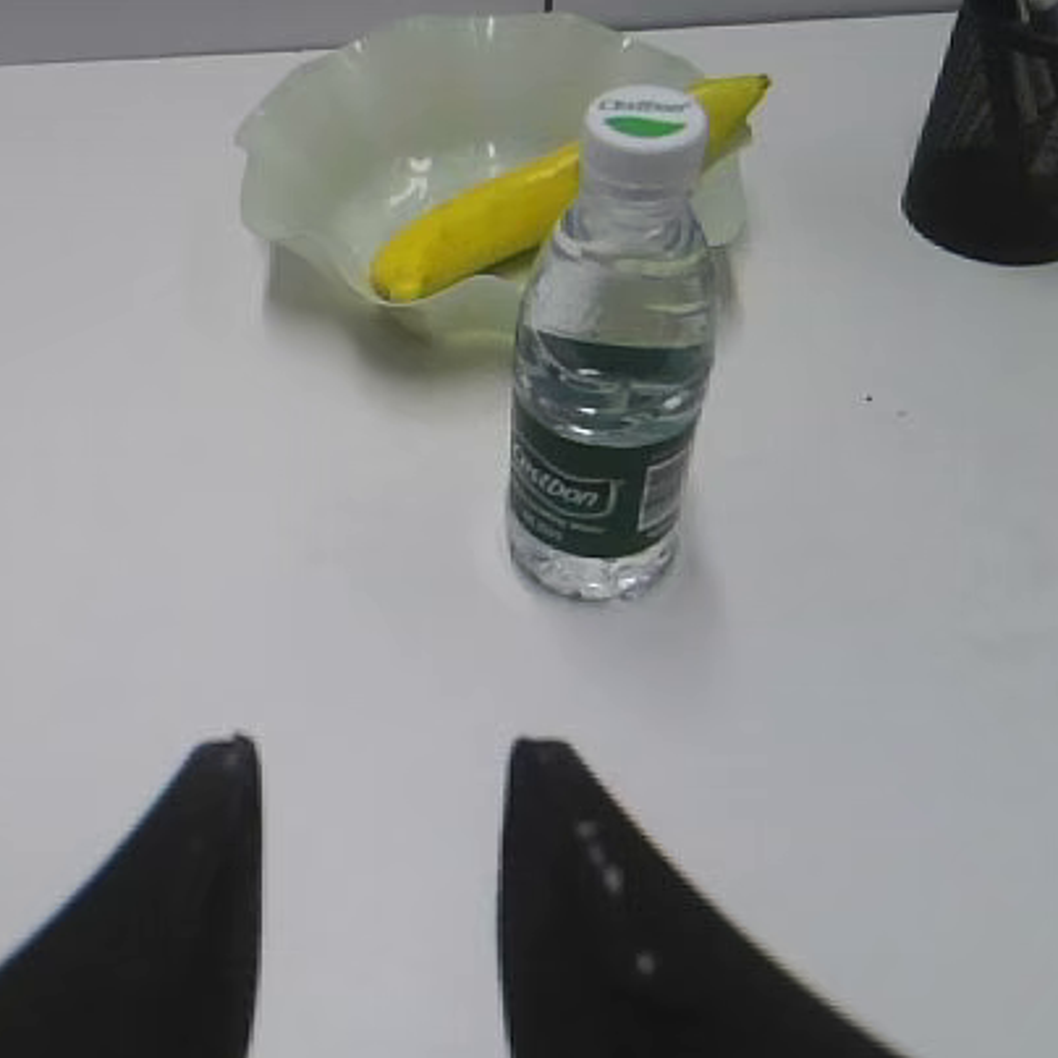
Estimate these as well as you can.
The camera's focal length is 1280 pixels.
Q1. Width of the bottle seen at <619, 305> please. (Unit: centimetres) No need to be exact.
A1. roughly 5 centimetres

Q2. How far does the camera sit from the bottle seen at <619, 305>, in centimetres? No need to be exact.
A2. roughly 35 centimetres

